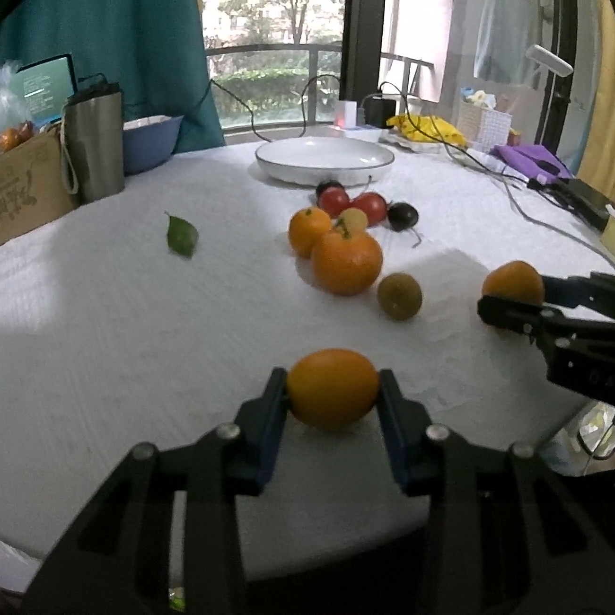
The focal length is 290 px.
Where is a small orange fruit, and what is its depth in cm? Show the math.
Pixel: (333, 385)
Opposite edges: (289, 398), (378, 379)
Apparent size = sqrt((378 - 289)^2 + (398 - 379)^2) = 91 px
True size: about 3.3 cm
Distance from the camera = focal length * true size / apparent size = 290 * 3.3 / 91 = 10.5 cm
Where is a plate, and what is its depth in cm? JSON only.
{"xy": [294, 154], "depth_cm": 36.6}
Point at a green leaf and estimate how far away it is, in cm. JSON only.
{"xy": [180, 235], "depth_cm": 21.6}
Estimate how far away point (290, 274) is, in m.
0.190
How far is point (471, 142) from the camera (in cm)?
46.8
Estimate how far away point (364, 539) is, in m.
0.083
